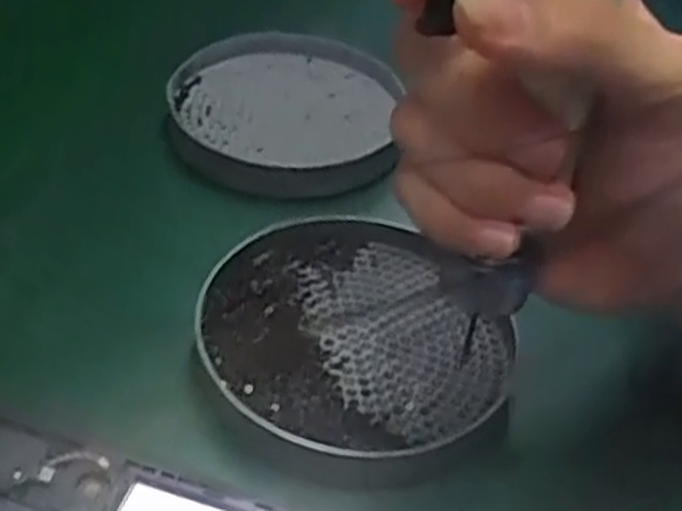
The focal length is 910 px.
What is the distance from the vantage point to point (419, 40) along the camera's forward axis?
0.742 ft

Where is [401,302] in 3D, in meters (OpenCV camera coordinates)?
(0.023, 0.018, 0.354)

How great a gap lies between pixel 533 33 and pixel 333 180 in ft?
0.673

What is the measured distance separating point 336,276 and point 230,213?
0.222 feet

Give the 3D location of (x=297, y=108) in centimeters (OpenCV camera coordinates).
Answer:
(-2.2, -7.4, 45.5)

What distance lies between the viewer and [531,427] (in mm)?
322

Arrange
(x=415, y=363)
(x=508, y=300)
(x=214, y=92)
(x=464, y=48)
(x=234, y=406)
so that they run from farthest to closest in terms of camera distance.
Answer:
(x=214, y=92) > (x=415, y=363) > (x=234, y=406) > (x=508, y=300) > (x=464, y=48)

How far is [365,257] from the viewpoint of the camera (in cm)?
37.3

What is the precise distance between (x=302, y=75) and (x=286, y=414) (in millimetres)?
235

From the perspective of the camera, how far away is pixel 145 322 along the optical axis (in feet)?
1.132

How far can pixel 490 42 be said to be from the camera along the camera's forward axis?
0.655 ft

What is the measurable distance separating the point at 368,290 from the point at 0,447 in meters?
0.152

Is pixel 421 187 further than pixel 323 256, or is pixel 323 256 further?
pixel 323 256

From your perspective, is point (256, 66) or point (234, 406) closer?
point (234, 406)

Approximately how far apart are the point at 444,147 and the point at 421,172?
0.042 ft

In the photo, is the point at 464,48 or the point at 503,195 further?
the point at 503,195

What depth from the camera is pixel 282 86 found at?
0.472 meters

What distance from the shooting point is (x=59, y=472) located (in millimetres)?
262

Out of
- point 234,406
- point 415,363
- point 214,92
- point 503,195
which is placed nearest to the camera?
point 503,195

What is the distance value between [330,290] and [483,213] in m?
0.127

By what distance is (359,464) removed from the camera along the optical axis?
11.33 inches

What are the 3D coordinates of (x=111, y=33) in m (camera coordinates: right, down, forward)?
(-0.237, -0.229, 0.931)

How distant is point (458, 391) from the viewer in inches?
12.83
